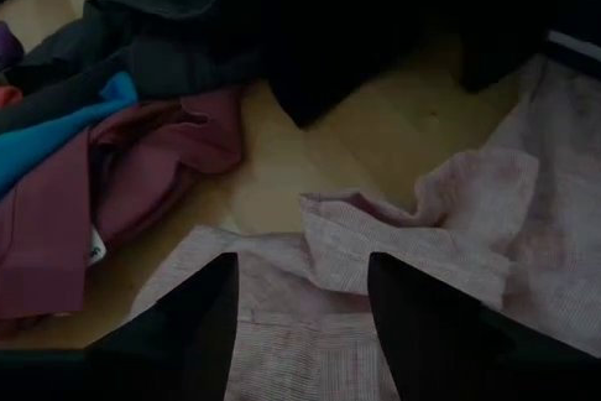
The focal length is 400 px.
The distance between the lens and the maroon garment @ (x=125, y=170) is 0.26 metres.
The approach depth from the fingertips to the pale pink garment @ (x=562, y=172) is about 0.12 metres.
To grasp the pale pink garment @ (x=562, y=172), the jaws have to slide right.
